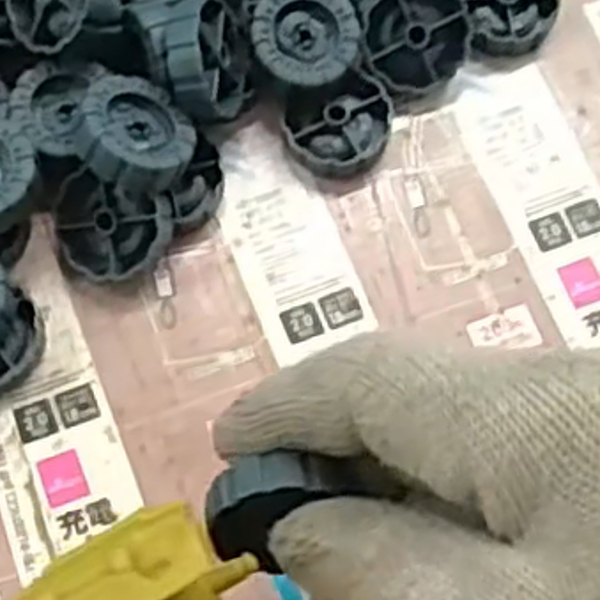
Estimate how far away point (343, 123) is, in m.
0.378
